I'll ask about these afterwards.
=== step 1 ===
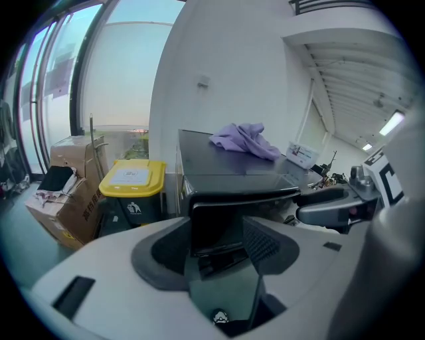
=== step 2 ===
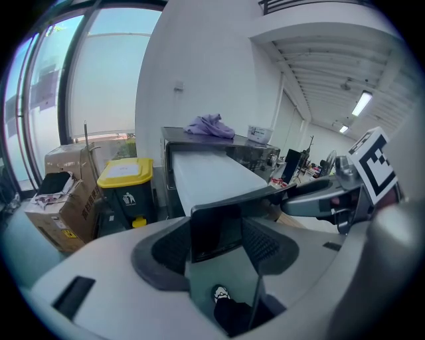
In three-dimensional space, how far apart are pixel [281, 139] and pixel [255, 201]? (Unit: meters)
3.652 m
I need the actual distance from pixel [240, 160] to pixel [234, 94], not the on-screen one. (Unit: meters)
1.235 m
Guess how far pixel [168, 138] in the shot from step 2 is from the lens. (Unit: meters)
0.254 m
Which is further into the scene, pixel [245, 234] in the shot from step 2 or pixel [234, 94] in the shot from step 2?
pixel [234, 94] in the shot from step 2
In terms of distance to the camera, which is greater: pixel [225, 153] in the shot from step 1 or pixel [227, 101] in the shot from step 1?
pixel [227, 101] in the shot from step 1
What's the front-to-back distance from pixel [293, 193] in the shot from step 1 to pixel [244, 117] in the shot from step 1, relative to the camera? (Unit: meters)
0.823 m
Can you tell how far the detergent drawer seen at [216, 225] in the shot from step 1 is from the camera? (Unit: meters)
0.102 m
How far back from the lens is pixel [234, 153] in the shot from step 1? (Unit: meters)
0.276 m
